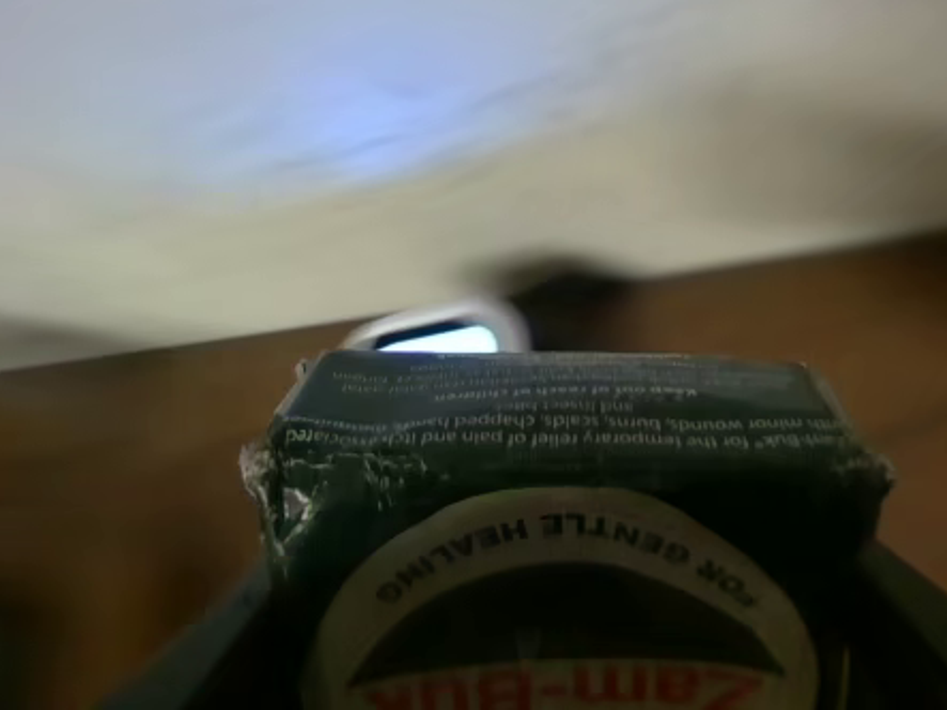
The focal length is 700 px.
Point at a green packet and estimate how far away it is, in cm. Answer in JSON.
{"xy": [569, 527], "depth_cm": 6.6}
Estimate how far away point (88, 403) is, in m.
0.60
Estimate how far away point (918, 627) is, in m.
0.06
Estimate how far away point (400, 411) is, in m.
0.07
